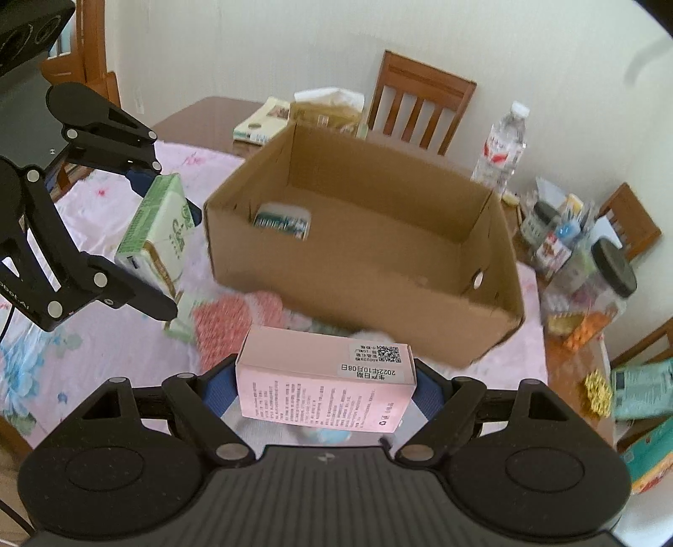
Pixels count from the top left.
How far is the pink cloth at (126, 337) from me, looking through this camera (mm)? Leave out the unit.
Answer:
265
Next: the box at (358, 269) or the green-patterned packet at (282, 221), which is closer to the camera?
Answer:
box
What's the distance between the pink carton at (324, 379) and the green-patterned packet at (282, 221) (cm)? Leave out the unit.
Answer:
24.8
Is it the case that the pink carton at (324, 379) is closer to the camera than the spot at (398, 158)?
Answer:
yep
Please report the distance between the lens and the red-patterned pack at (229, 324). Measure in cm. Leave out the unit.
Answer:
24.6
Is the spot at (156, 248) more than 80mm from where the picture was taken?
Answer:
yep
